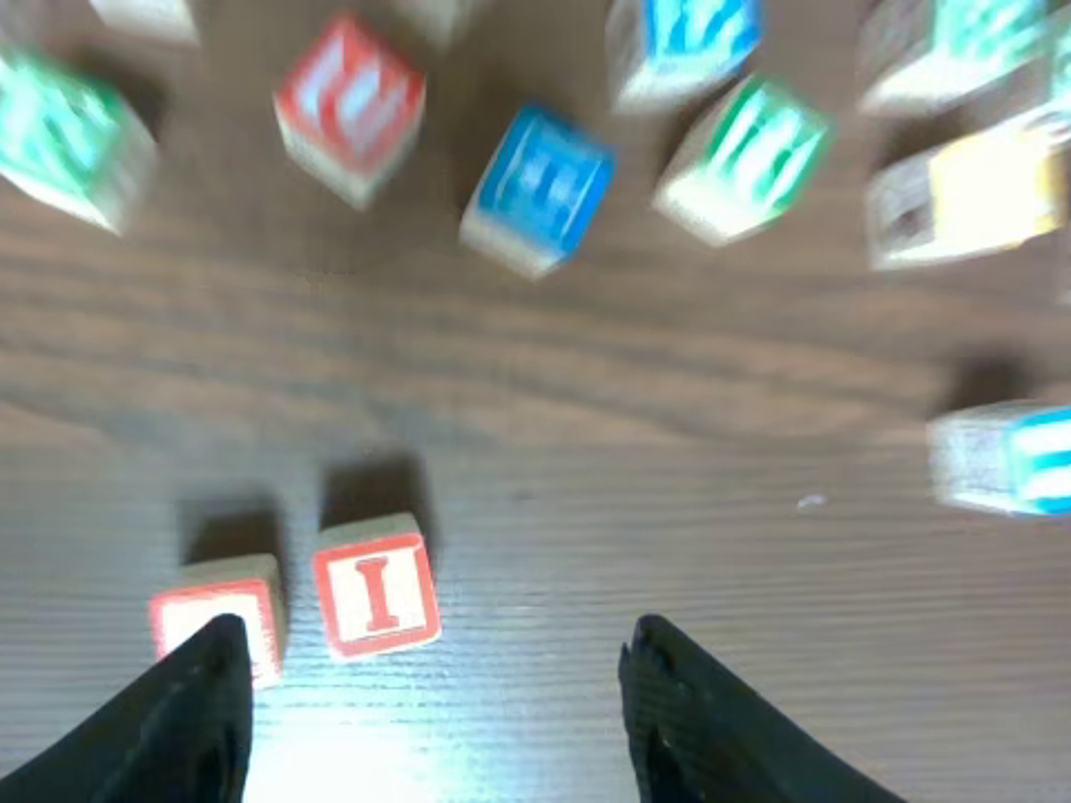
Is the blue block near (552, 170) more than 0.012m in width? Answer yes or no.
Yes
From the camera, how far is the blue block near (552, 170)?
The depth is 0.197m.
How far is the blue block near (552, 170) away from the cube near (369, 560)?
Roughly 0.117m in a straight line.
